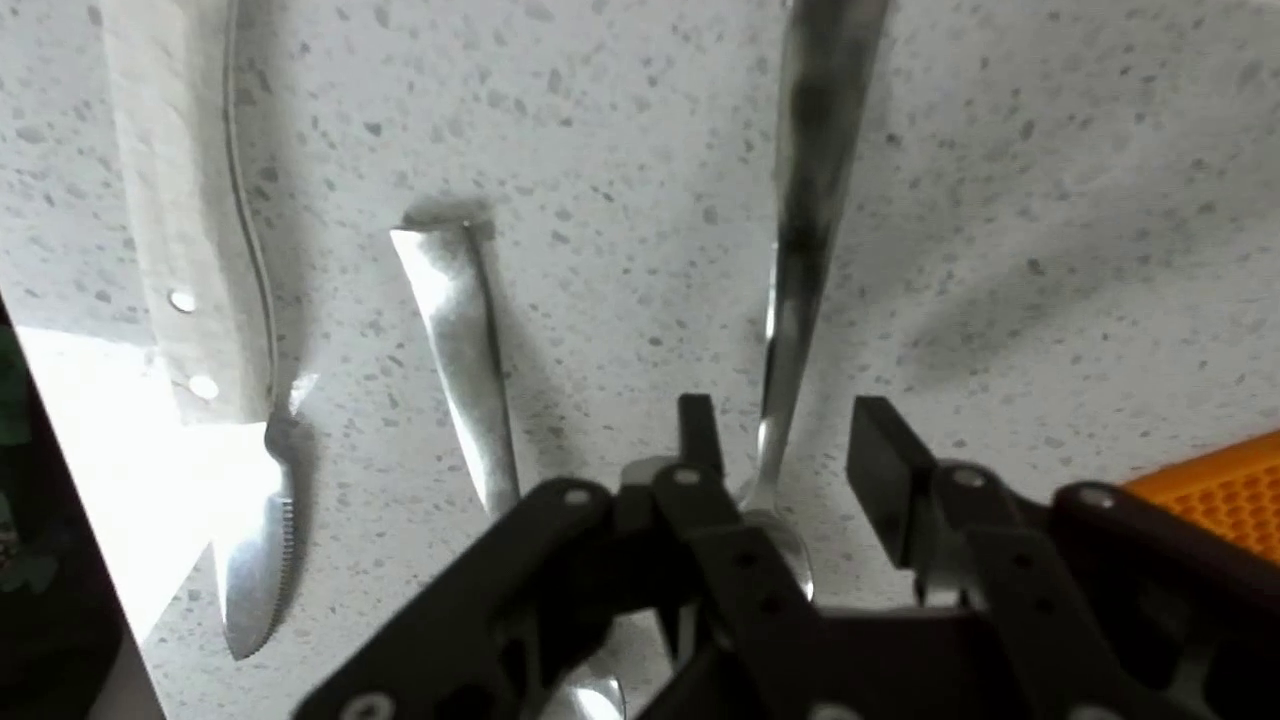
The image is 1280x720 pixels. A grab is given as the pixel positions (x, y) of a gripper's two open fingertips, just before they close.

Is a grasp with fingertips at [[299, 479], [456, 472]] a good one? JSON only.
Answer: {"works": false, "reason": "misses"}

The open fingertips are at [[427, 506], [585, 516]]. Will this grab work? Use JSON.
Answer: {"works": false, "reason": "misses"}

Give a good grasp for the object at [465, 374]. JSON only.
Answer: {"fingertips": [[403, 435], [576, 403]]}

